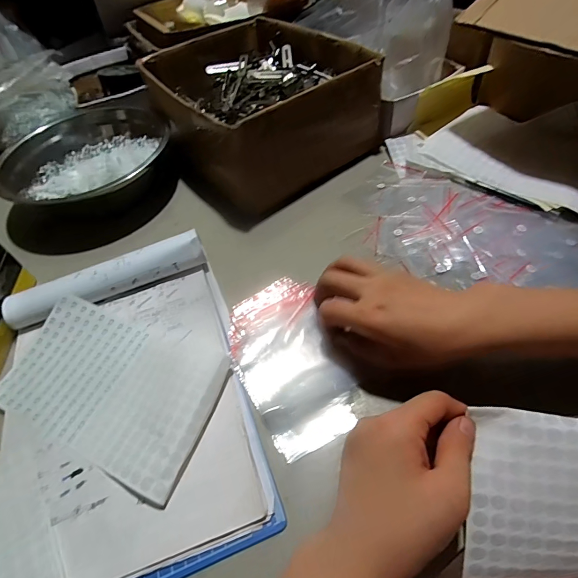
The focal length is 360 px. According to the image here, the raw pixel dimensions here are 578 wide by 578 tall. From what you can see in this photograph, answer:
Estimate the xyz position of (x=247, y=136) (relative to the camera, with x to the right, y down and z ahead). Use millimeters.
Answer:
(-48, -176, 418)

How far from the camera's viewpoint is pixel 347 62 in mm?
527

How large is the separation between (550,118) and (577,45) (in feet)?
0.442

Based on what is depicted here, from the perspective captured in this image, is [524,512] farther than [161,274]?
No

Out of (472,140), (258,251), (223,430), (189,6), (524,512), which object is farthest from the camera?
(189,6)

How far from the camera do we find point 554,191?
441 millimetres

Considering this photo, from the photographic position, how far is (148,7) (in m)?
0.745

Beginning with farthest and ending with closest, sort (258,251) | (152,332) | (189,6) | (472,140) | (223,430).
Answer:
(189,6) > (472,140) > (258,251) > (152,332) > (223,430)

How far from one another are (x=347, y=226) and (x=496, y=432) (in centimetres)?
29.0

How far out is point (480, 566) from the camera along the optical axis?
24.5 cm

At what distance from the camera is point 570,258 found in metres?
0.392

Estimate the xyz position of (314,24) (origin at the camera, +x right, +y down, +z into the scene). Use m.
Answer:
(0.043, -0.434, 0.594)

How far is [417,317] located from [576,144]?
1.381 feet

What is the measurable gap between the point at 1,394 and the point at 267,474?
0.895 feet

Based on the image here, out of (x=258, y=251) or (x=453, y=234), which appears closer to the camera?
(x=453, y=234)

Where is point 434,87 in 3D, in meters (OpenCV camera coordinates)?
(0.208, -0.287, 0.518)

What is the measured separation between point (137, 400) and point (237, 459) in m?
0.110

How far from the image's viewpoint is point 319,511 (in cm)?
27.2

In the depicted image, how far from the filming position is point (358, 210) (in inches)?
18.95

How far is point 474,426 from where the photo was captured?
254 mm

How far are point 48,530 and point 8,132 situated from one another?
25.28 inches

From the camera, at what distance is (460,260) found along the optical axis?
1.322ft

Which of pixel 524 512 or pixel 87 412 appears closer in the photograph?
pixel 524 512
